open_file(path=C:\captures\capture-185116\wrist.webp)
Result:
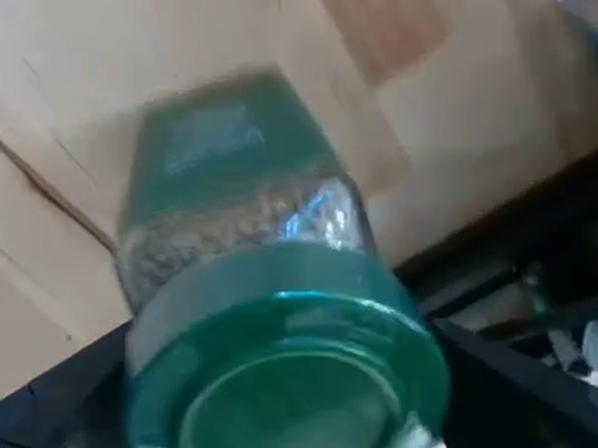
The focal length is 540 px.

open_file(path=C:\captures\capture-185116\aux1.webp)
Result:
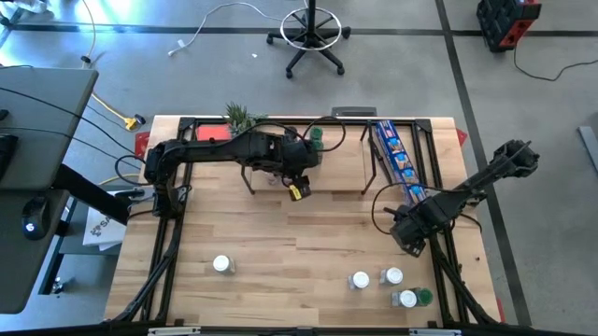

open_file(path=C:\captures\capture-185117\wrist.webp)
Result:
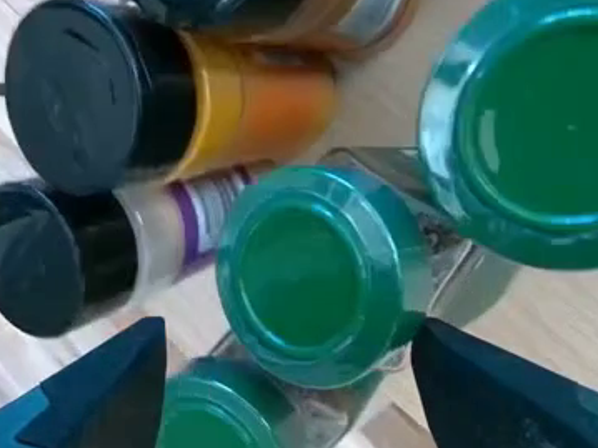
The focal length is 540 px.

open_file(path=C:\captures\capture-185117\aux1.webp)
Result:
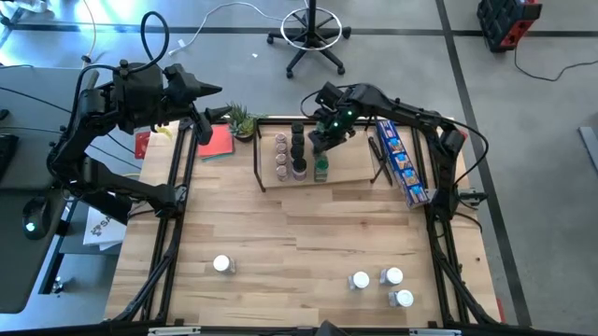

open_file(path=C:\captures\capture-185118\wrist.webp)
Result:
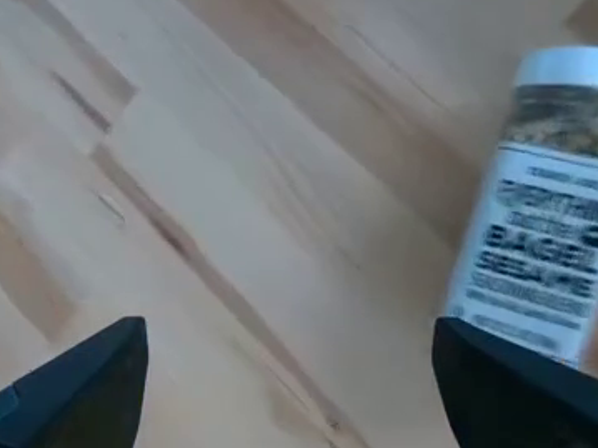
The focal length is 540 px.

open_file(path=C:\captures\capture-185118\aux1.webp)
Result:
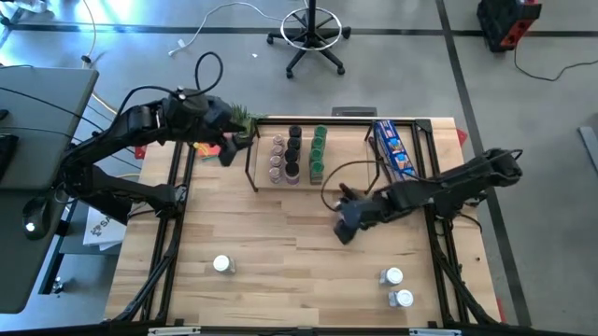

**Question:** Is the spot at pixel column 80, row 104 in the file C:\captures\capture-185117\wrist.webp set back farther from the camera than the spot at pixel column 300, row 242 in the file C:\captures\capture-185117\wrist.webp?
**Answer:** Yep.

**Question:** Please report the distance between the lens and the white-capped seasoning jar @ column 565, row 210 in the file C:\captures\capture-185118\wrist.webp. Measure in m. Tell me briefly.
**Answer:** About 0.175 m from the camera.

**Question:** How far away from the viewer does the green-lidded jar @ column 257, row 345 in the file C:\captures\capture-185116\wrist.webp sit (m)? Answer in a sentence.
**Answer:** The camera is 0.069 m from the green-lidded jar @ column 257, row 345 in the file C:\captures\capture-185116\wrist.webp.

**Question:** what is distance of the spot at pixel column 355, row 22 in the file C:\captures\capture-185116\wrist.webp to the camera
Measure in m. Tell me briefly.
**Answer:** Around 0.156 m.

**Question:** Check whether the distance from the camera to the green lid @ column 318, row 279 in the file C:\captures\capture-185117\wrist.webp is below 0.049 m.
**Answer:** Nope.

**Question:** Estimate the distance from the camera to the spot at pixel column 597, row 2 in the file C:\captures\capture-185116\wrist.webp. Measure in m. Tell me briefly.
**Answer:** Roughly 0.154 m.

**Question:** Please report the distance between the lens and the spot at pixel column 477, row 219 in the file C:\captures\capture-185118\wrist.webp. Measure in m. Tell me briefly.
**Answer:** Approximately 0.185 m.

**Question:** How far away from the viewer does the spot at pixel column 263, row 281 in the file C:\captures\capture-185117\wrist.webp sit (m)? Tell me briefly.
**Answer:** Maybe 0.104 m.

